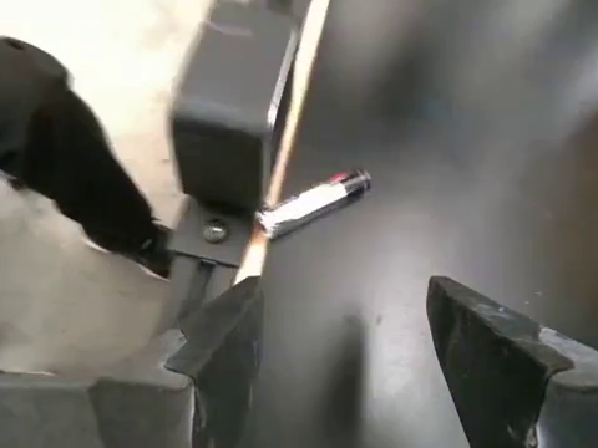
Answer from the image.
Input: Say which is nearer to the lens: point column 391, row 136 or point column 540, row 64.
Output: Point column 391, row 136
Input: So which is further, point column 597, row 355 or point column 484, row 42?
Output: Point column 484, row 42
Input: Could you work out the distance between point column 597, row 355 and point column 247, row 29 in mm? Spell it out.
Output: Ninety-nine millimetres
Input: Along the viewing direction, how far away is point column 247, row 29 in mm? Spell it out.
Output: One hundred millimetres
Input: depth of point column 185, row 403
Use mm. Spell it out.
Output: Fifty-five millimetres
